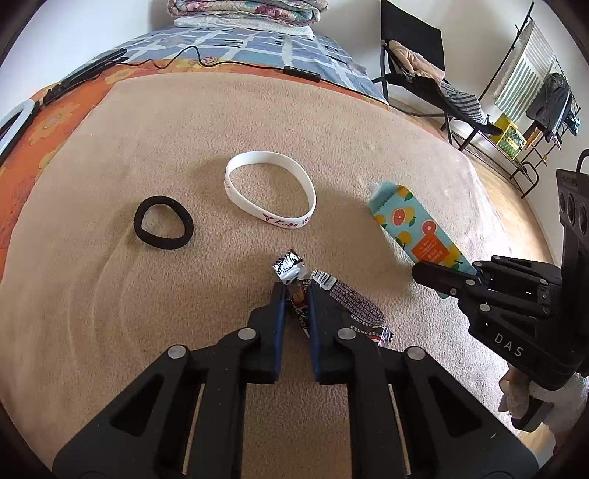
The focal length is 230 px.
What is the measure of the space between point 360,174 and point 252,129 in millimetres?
109

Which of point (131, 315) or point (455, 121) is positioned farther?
point (455, 121)

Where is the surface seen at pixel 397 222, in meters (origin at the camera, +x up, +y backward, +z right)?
(0.007, -0.156, 0.075)

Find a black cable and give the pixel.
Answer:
(219, 63)

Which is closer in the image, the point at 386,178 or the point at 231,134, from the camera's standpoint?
the point at 231,134

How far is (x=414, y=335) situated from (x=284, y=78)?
387 mm

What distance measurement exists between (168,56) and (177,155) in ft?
1.499

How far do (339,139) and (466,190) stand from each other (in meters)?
0.231

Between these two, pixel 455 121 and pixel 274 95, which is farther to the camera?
pixel 455 121

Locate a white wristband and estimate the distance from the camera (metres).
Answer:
(270, 195), 0.158 metres

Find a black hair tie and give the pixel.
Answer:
(162, 221)

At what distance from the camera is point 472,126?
2.314 feet

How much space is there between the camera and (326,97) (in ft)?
0.859

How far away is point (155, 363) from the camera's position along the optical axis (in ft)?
0.178

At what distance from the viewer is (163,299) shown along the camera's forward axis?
0.102m

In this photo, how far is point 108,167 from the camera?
0.429 ft

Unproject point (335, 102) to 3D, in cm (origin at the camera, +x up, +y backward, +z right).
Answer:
(17.1, -26.2, 5.2)

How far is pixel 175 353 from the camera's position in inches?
2.39

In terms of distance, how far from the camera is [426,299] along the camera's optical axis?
0.148 meters

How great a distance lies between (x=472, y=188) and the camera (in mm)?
295
